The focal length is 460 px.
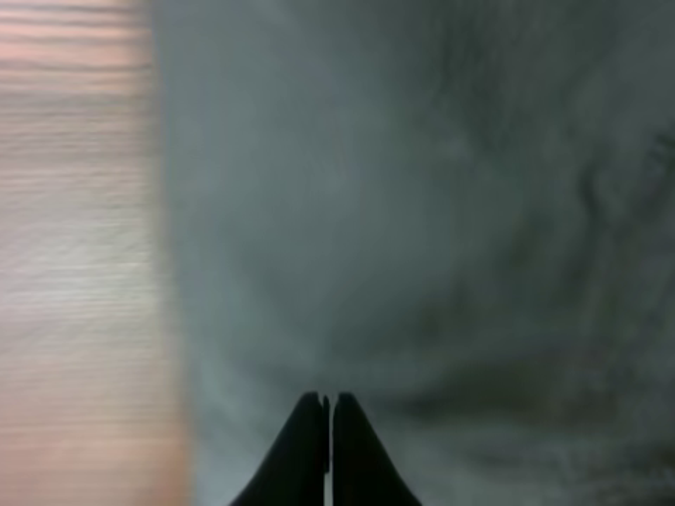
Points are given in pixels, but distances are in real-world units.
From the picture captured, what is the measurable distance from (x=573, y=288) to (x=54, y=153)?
17.0 centimetres

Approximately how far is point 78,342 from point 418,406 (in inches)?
5.18

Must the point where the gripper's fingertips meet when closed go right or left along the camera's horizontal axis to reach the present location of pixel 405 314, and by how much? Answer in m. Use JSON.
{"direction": "right", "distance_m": 0.026}

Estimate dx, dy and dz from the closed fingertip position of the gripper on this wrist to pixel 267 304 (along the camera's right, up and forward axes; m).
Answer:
(-0.022, 0.017, 0.059)

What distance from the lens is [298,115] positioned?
0.122m

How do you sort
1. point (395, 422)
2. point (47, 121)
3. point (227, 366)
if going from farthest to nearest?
point (395, 422) → point (227, 366) → point (47, 121)

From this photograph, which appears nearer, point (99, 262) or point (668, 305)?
point (99, 262)

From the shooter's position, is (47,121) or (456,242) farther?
(456,242)

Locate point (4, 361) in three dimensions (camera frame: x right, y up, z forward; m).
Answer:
(-0.117, -0.038, 0.158)

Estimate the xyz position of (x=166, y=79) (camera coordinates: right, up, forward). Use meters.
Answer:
(-0.043, 0.044, 0.114)

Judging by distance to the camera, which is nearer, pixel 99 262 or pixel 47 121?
pixel 47 121

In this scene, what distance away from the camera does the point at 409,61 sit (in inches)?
4.63

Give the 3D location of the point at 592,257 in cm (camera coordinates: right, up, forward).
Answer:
(8.7, -0.2, 15.6)

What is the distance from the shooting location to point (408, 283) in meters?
0.155

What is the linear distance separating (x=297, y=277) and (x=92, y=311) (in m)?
0.069

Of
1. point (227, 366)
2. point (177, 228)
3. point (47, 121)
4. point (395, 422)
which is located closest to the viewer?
point (47, 121)

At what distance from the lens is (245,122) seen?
122mm

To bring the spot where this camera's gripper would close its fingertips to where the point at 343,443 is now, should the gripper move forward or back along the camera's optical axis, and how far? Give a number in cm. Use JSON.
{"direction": "back", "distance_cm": 2.5}

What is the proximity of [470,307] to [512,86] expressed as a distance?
75 mm

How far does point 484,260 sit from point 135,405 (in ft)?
0.466

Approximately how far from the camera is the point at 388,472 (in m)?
0.062

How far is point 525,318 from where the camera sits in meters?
0.168

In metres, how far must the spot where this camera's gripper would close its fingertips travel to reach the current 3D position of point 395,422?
0.108

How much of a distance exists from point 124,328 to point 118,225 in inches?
1.60

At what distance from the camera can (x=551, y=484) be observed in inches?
8.88

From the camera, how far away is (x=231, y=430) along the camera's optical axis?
7.40 inches

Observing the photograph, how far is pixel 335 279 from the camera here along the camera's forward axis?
5.95 inches
